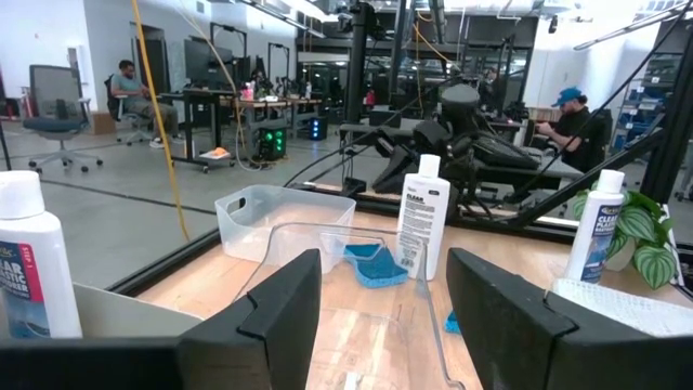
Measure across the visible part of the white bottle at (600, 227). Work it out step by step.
Physical size: about 4.7 cm
Edge pixels: (580, 221), (614, 231)
Apparent size = sqrt((614 - 580)^2 + (231 - 221)^2) = 35 px
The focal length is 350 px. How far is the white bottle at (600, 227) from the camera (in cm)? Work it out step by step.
Distance = focal length * physical size / apparent size = 350 * 4.7 / 35 = 47.0 cm
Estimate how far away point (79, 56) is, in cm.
440.3
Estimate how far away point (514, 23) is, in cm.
456.5
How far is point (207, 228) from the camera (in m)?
2.677
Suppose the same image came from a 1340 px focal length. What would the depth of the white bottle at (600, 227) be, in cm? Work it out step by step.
Distance = focal length * physical size / apparent size = 1340 * 4.7 / 35 = 179.9 cm
